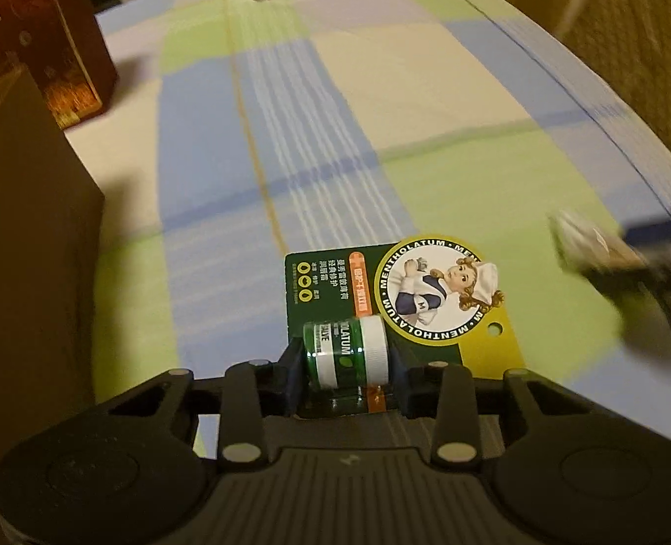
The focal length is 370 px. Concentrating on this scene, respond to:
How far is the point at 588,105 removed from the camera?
268 millimetres

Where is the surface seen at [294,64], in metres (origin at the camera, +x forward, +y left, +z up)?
(0.278, 0.037, 0.177)

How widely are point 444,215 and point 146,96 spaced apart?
26.8 centimetres

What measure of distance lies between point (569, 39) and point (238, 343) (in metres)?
0.953

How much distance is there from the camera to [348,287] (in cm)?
17.3

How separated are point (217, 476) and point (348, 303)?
0.382 feet

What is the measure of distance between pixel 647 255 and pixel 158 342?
0.824ft

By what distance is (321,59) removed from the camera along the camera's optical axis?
0.921 feet

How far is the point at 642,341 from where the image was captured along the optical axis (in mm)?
170

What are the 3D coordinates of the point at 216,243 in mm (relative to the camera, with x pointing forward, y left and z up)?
(203, 68, 16)

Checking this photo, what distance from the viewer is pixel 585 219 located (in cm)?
20.9

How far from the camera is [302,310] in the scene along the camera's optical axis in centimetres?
17.4

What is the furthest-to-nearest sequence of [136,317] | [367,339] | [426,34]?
[426,34], [136,317], [367,339]

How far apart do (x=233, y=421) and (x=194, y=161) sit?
0.206m

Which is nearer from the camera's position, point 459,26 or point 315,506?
point 315,506

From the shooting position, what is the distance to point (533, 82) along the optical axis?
0.906 feet

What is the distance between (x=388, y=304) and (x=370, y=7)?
1.150 ft

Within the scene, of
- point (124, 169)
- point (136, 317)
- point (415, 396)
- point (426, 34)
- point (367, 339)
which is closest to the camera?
point (415, 396)

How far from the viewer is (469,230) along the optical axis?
20.4cm

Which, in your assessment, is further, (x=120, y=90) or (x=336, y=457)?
(x=120, y=90)

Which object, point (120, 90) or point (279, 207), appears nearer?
point (279, 207)

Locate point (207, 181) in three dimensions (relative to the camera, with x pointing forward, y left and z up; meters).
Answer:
(0.223, 0.083, 0.058)

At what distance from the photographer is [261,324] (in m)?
0.182
